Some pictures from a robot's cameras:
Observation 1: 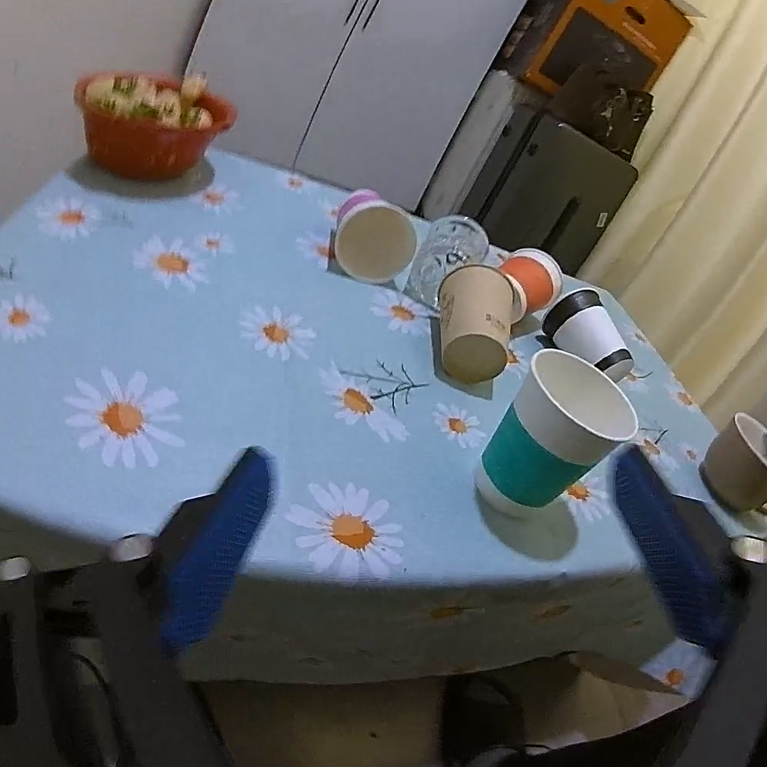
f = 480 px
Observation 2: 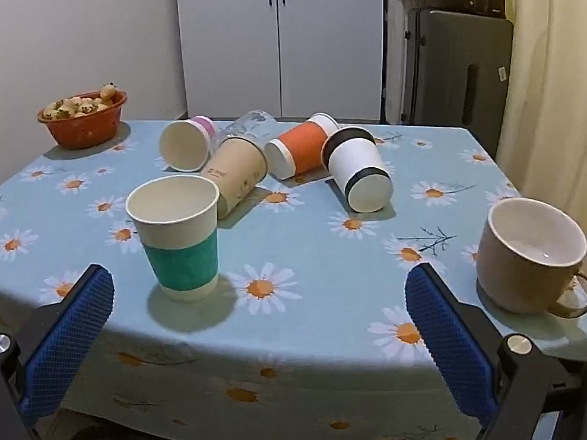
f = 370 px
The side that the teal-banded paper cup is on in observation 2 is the left.
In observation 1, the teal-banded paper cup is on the right.
